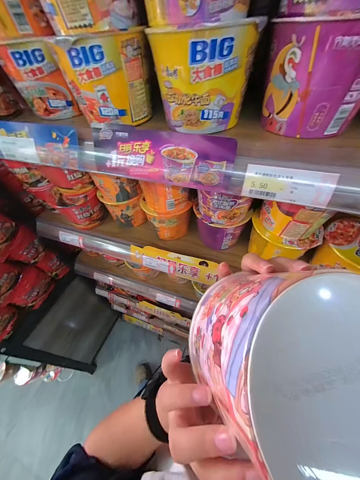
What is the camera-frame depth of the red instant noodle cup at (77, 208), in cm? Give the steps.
Edge pixels: (55, 209), (105, 209)
True size parallel to the image plane ~ 14.3 cm
Apparent size = 105 - 55 = 50 px
Focal length ~ 180 px
Distance from the camera = focal length * true size / apparent size = 180 * 14.3 / 50 = 51.5 cm
